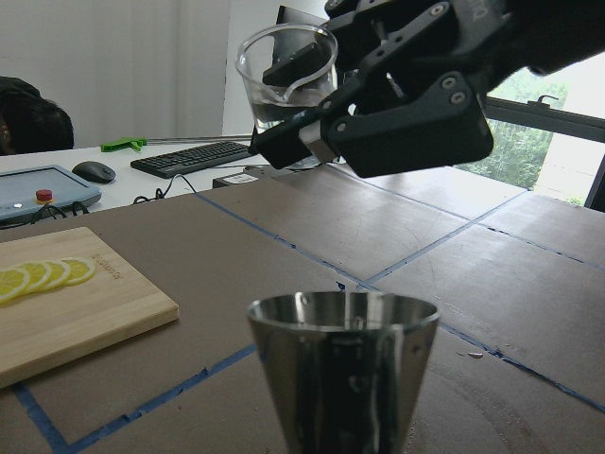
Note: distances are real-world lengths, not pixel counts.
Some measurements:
how far apart point 179,101 and point 423,144 2577 millimetres
Given point 115,169 and point 51,65, return the one closer to the camera. point 115,169
Does point 179,101 fall at a range of less than 6000 millimetres from the camera? yes
